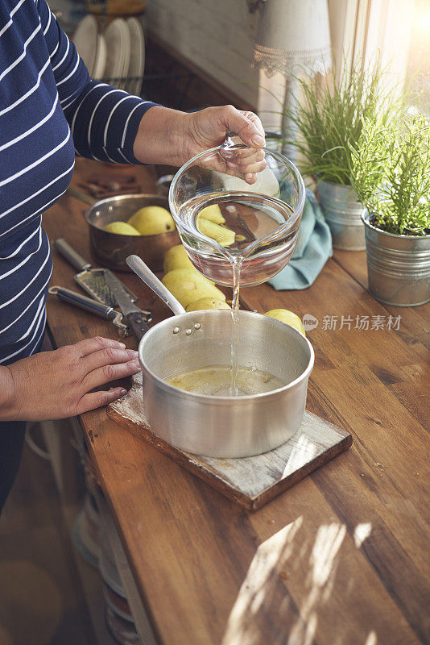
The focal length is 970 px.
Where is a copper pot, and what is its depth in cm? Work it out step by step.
Pixel: (126, 243)
Endpoints: (69, 191), (165, 252)
Span in pixels = √((165 − 69)² + (252 − 191)²) = 114 px
True span ≈ 18.1 cm
Depth = focal length × true span / span in pixels = 970 × 18.1 / 114 = 154.0 cm
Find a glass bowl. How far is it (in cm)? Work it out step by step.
Pixel: (237, 214)
Endpoints: (203, 152), (274, 275)
Span in pixels = √((274 − 203)² + (275 − 152)²) = 142 px
True span ≈ 18.6 cm
Depth = focal length × true span / span in pixels = 970 × 18.6 / 142 = 127.1 cm
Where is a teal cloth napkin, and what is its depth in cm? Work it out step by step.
Pixel: (307, 249)
Endpoints: (294, 288), (314, 195)
Span in pixels = √((314 − 294)² + (288 − 195)²) = 95 px
True span ≈ 15.3 cm
Depth = focal length × true span / span in pixels = 970 × 15.3 / 95 = 156.2 cm
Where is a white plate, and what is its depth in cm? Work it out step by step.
Pixel: (136, 55)
Endpoints: (135, 18), (137, 95)
Span in pixels = √((137 − 135)² + (95 − 18)²) = 77 px
True span ≈ 19.2 cm
Depth = focal length × true span / span in pixels = 970 × 19.2 / 77 = 241.9 cm
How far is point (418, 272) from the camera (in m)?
1.437
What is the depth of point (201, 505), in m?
1.131
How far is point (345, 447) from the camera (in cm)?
119.2
